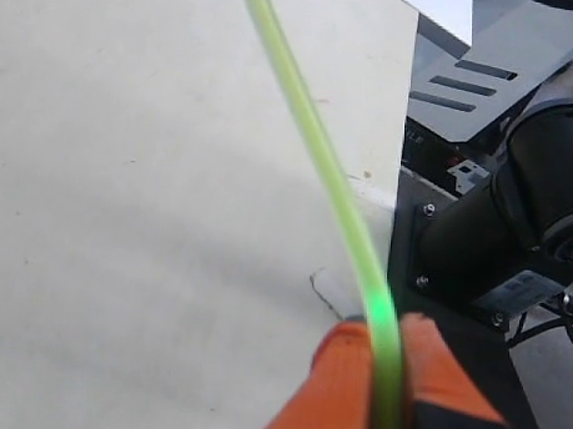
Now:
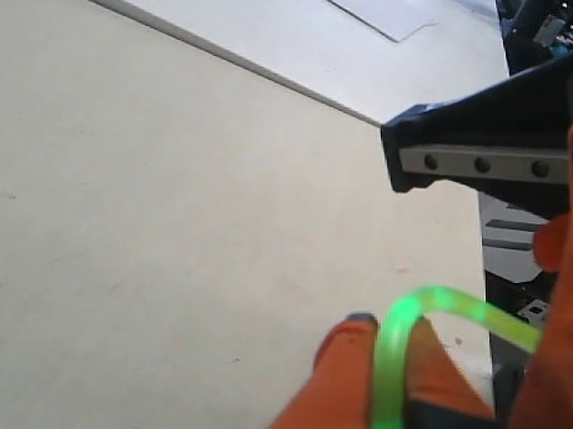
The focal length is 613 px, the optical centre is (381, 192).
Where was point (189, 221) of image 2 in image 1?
[92, 12]
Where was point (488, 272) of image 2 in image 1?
[426, 128]
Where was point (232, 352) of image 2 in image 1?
[129, 153]
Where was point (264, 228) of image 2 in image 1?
[177, 34]
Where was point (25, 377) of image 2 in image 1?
out of view
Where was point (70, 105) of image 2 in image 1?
out of view
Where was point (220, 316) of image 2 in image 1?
[119, 116]
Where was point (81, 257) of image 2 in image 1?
out of view
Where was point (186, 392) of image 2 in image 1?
[75, 184]
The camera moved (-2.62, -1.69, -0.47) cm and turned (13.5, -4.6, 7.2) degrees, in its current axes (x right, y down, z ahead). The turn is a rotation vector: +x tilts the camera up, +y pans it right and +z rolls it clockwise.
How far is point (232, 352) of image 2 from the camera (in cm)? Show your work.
Match in image 1: (129, 153)
Lens distortion: small
With the camera's turn undone = (129, 153) rotated by (-13.5, 4.6, -7.2) degrees = (187, 326)
Disparity in x = 187 - 232 = -45 px
Pixels from centre = 187 - 381 = -194 px
Depth = (focal length * move right - pixels from centre * move ahead) / disparity = (613 * (-2.62) - (-194) * (-0.47)) / (-45) = (-1606.06 - 91.18) / (-45) = -1697.24 / (-45) = 37.7 cm
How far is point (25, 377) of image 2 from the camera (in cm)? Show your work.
Match in image 1: out of view, so can't triangulate
Depth ≈ 31.9 cm
